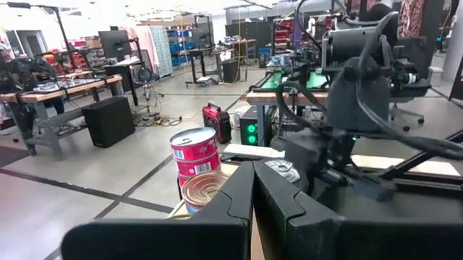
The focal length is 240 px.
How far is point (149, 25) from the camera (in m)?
5.224
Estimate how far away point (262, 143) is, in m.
2.198
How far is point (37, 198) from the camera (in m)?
2.212
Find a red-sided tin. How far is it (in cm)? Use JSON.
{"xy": [193, 143], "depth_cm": 40.2}
